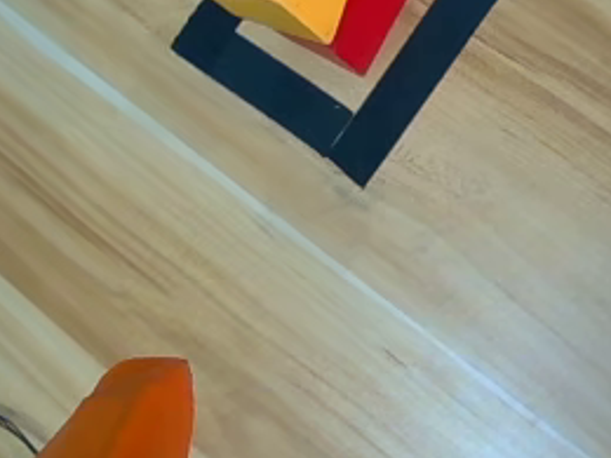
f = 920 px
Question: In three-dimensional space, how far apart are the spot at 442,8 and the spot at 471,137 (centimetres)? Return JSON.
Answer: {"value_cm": 4.9}

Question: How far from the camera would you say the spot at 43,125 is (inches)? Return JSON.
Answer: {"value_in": 15.9}

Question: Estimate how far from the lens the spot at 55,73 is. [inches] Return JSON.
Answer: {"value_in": 16.0}

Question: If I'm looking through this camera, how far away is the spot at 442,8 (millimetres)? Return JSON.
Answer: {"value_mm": 342}

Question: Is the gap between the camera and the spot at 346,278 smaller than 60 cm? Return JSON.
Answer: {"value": true}

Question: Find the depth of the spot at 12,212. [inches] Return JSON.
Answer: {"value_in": 16.0}

